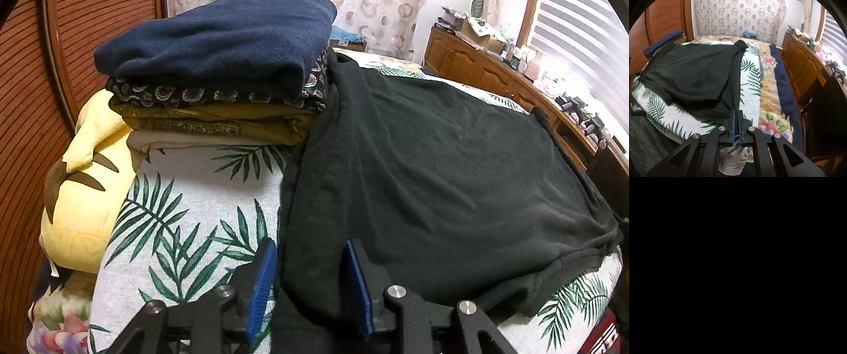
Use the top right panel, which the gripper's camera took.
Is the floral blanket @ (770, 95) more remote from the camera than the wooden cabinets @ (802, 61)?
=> Nope.
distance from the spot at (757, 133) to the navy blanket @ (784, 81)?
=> 67.0 cm.
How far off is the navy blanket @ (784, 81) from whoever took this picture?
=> 60.7 cm.
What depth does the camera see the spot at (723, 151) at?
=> 10.9 cm.
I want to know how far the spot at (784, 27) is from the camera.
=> 135.9 cm.
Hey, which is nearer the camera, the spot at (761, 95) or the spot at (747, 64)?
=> The spot at (747, 64).
